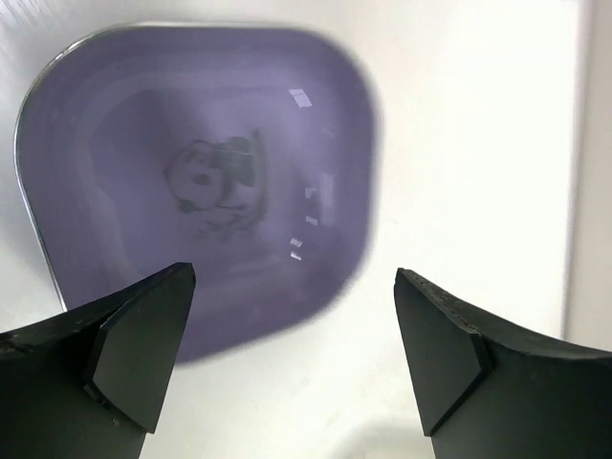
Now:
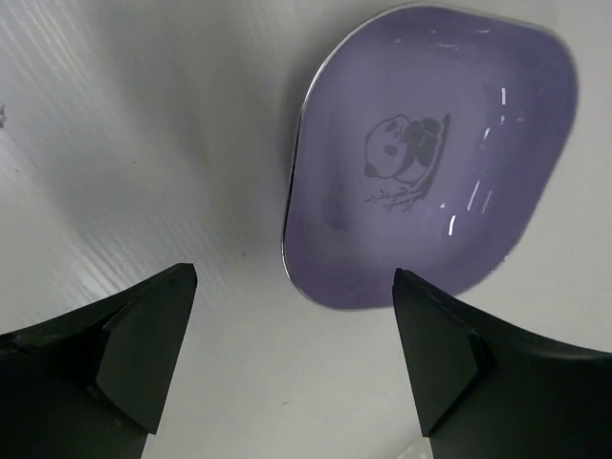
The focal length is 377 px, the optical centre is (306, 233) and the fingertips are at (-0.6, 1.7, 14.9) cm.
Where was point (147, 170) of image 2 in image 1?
out of view
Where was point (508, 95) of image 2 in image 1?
[311, 97]
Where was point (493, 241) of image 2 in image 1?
[346, 250]
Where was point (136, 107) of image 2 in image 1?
out of view
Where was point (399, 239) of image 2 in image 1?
[249, 268]
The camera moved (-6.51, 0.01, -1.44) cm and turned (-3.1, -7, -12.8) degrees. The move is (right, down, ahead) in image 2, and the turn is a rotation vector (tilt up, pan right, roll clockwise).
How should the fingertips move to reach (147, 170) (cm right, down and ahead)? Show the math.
Match in image 1: out of view, so can't triangulate
Depth ≈ 16.6 cm
Right of the camera = (x - centre x) × depth / focal length = (147 - 306) × 16.6 / 377 = -7.0 cm
Down from the camera = (y - centre y) × depth / focal length = (170 - 233) × 16.6 / 377 = -2.8 cm
Offset = (right, down, depth) - fingertips = (-7.0, -2.8, 16.6) - (-0.6, 1.7, 14.9) = (-6.4, -4.5, 1.7) cm
Would closing now pinch that exact spot? no
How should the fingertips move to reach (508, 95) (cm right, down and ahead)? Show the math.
Match in image 1: (311, 97)
Lens distortion: small
Without the rotation = (311, 97) rotated by (3.1, 7, 12.8) degrees = (391, 81)
Shift in x = 391 - 508 = -117 px
Pixels from centre = 391 - 306 = 85 px
Depth = (focal length × move right - pixels from centre × move ahead) / shift = (377 × (-6.51) - 85 × (-1.44)) / (-117) = (-2454.27 - (-122.4)) / (-117) = -2331.87 / (-117) = 19.9 cm
Right of the camera ≈ 10.8 cm
Down from the camera ≈ -7.4 cm
Offset = (right, down, depth) - fingertips = (10.8, -7.4, 19.9) - (-0.6, 1.7, 14.9) = (11.4, -9.1, 5.0) cm
Would closing now pinch that exact spot? no
